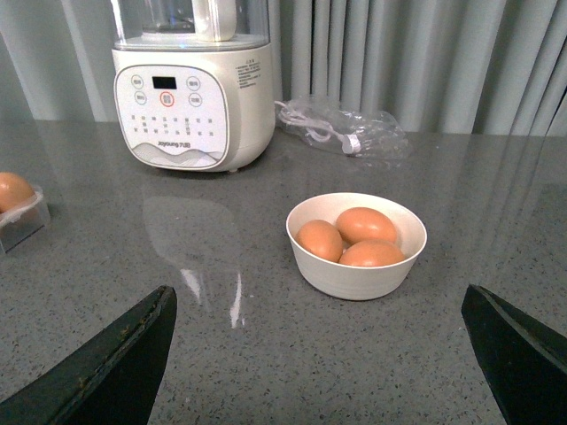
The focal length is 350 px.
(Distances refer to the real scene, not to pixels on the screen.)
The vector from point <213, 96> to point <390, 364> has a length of thirty-four centimetres.
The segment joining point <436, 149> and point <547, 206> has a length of twenty-one centimetres.
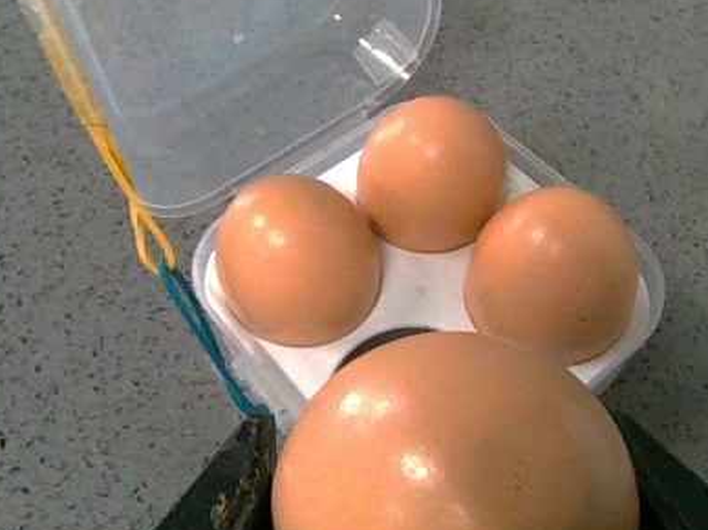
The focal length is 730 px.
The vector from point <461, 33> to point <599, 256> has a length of sixteen centimetres.
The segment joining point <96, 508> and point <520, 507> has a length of fifteen centimetres.
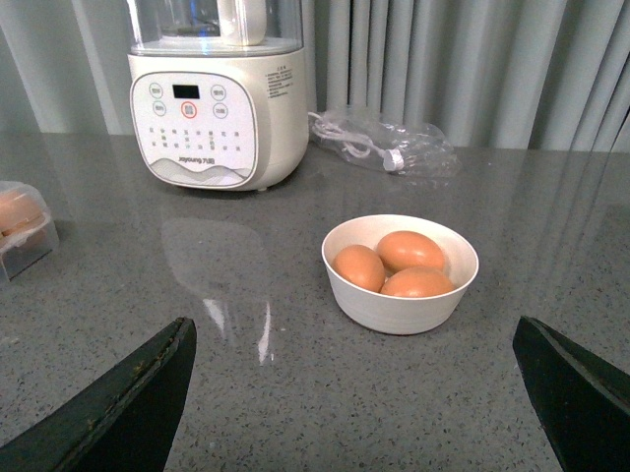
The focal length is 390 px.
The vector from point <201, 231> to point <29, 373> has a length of twenty centimetres.
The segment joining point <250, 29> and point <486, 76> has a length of forty-two centimetres.
